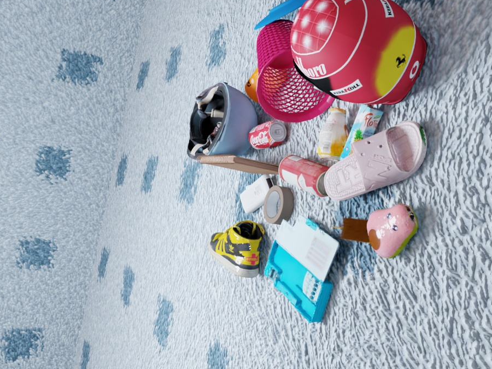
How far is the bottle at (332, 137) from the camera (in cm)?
105.2
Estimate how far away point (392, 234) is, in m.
0.844
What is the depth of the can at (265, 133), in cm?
129.7
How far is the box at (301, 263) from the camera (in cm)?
109.3
